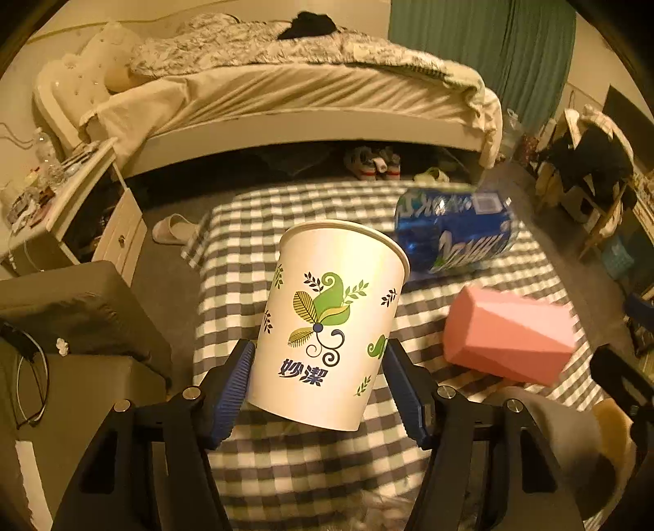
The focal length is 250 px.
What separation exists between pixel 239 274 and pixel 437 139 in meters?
1.19

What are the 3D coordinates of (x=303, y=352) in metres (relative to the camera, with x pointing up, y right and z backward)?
(-0.027, -0.005, -0.092)

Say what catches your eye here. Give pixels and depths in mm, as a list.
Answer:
- white paper cup (327, 323): 95 mm
- checked tablecloth (286, 470): 119 mm

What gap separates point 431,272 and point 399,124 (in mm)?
1001

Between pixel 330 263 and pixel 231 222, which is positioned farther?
pixel 231 222

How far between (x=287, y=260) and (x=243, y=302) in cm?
8.6

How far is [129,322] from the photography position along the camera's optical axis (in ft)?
1.12

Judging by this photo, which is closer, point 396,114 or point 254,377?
point 254,377

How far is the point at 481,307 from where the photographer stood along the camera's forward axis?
13.0cm

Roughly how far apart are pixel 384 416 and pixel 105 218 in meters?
1.09

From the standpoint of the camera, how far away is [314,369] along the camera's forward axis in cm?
8.9

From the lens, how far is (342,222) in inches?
4.14

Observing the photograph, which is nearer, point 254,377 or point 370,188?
point 254,377

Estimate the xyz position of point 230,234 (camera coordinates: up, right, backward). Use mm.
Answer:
(42, -80, -220)

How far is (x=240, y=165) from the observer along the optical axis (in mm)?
1226

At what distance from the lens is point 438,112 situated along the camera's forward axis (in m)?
0.86

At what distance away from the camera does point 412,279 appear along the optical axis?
203 mm

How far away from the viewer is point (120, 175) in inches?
27.33
